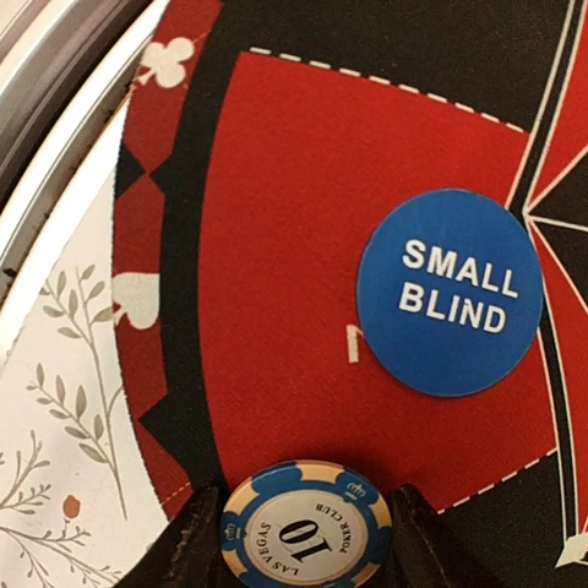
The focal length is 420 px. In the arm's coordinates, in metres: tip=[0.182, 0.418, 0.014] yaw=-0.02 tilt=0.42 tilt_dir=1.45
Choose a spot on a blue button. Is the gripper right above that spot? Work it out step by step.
Blue button: at (448, 276)
Spot straight below the gripper: (304, 504)
Error right in the picture ≈ 0.034 m
Error up in the picture ≈ 0.055 m
Picture right, in the arm's axes = (cos(yaw), sin(yaw)) = (cos(-0.02), sin(-0.02)) = (1.000, -0.020)
Picture up, in the arm's axes = (-sin(yaw), cos(yaw)) = (0.020, 1.000)
Move = error right × picture right + error up × picture up = 0.034 × (1.000, -0.020) + 0.055 × (0.020, 1.000) = (0.035, 0.054) m
New position = tip + move = (0.182, 0.418) + (0.035, 0.054) = (0.217, 0.472) m
Distance to move = √(0.035² + 0.054²) = 0.064 m
Lined up (within 0.02 m)? 0.064 ≥ 0.02, so no
